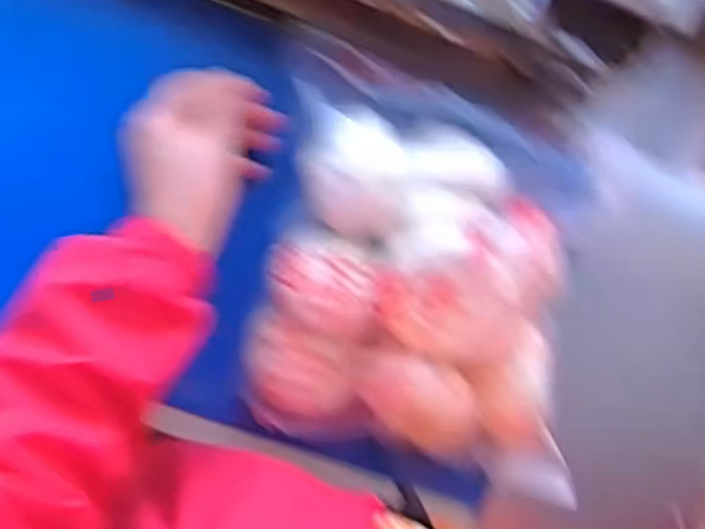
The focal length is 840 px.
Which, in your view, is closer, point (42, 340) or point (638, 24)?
point (42, 340)

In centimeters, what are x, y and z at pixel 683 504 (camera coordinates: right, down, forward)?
(24.1, 17.5, 62.0)

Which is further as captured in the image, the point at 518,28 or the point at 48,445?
the point at 518,28

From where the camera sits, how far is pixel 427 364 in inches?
20.51

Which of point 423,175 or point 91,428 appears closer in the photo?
point 91,428

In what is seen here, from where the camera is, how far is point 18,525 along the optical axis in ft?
1.38

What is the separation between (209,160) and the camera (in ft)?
1.76

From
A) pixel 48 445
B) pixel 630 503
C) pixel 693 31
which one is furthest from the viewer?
pixel 630 503

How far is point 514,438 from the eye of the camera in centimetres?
54.9

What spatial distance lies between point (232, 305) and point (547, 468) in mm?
235

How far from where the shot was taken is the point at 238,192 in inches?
21.82

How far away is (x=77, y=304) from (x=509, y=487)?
0.31m

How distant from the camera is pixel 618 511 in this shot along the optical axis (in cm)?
62.7

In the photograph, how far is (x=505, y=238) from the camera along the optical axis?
52.7 cm

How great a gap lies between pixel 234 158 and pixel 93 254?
112 millimetres

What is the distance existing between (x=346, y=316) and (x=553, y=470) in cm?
17.1

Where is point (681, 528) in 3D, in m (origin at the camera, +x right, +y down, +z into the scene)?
(0.239, 0.191, 0.617)

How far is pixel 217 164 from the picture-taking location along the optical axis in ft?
1.77

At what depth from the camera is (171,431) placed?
58.2 centimetres

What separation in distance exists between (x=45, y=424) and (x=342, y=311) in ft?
0.61

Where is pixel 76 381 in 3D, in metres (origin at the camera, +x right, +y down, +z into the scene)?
(-0.148, 0.062, 0.451)

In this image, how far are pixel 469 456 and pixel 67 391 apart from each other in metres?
0.27

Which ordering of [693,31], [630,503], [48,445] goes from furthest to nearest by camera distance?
1. [630,503]
2. [693,31]
3. [48,445]
